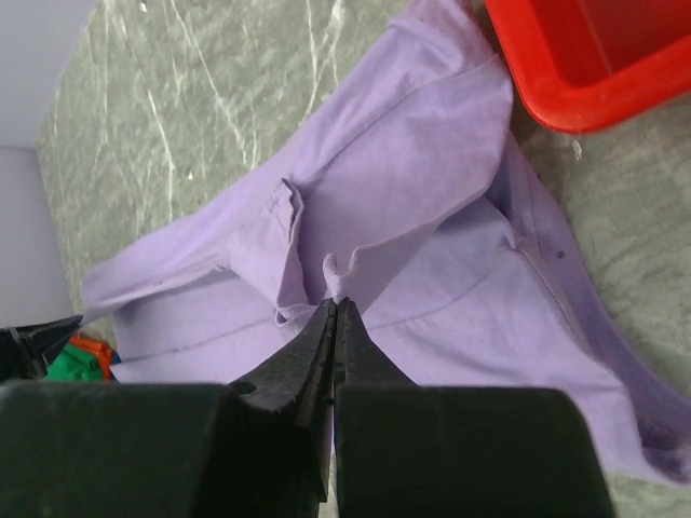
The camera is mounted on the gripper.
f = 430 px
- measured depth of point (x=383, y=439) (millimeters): 31
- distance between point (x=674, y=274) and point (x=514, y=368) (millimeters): 87
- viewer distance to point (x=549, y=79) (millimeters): 139
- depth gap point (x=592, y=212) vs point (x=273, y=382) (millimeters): 126
